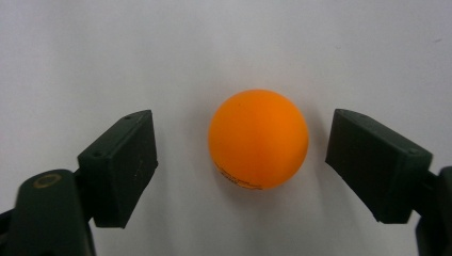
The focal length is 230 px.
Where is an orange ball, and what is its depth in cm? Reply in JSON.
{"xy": [258, 140], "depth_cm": 7.9}
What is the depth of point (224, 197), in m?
0.114
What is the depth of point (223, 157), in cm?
8.4
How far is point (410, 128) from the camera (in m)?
0.108
